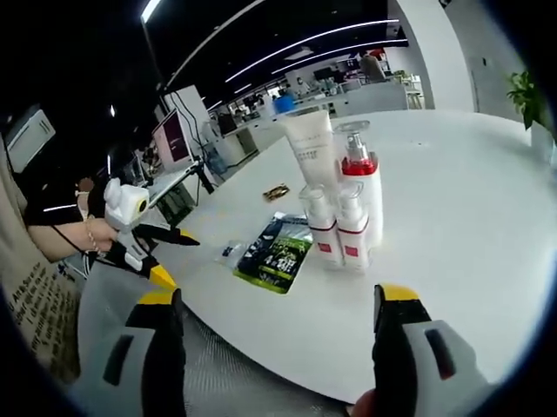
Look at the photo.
Relative to the sachet at 230,251, how far back does the gold wrapper at 276,191 sit? (in millimeters)
132

Tell me how far into the scene the spot at pixel 356,196 sits, measured from the camera. (in millimeters)
148

Say which is more distant from the camera: the spot at pixel 350,76 or the spot at pixel 356,129.
spot at pixel 350,76

